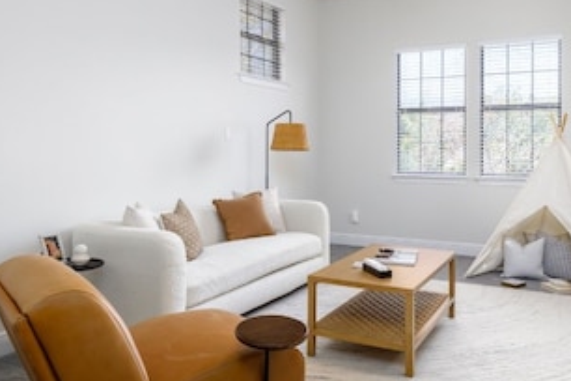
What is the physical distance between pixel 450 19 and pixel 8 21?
4.57 m

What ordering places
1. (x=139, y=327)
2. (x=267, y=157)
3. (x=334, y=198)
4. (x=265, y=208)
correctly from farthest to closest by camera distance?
(x=334, y=198) > (x=267, y=157) > (x=265, y=208) > (x=139, y=327)

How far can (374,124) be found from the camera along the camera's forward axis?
6.50 metres

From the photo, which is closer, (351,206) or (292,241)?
(292,241)

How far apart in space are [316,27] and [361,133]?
146cm

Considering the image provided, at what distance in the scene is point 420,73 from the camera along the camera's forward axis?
245 inches

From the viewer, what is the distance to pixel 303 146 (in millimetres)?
5142

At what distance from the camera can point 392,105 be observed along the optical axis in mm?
6367

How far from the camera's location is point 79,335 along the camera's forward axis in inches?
63.2

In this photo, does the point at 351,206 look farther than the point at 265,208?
Yes

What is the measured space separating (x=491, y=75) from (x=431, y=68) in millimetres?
666

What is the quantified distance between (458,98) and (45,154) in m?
4.41

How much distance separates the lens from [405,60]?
631cm

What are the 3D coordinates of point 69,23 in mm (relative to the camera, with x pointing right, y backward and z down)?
(-1405, -3476, -1097)

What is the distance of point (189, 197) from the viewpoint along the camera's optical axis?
4.66m

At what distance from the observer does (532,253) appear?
483 centimetres

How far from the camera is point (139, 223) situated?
11.3ft

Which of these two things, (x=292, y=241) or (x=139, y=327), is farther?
(x=292, y=241)

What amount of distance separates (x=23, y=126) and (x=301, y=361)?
88.0 inches

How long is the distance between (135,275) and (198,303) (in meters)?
0.44

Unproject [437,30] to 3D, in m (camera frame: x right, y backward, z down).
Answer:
(1.73, -6.02, -1.82)

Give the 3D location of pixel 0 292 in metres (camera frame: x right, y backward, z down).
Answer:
(-0.93, -1.81, 0.33)

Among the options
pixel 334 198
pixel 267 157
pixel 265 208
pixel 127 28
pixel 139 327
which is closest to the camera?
pixel 139 327
